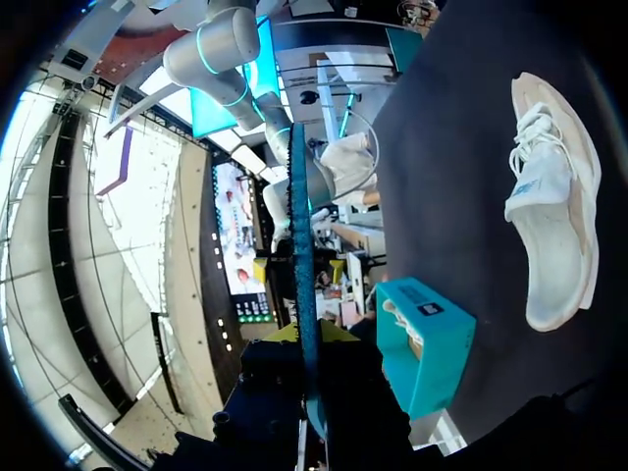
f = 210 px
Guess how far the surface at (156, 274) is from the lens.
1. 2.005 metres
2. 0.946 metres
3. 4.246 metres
3

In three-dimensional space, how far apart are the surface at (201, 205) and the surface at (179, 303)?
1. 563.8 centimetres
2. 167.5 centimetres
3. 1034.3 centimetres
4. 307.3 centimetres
4

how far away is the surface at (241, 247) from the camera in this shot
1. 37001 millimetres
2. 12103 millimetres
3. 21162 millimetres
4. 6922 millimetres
4

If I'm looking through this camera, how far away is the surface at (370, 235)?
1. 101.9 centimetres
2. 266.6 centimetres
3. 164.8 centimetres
2

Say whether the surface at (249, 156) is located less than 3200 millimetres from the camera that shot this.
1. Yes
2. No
2

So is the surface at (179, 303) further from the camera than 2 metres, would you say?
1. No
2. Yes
2

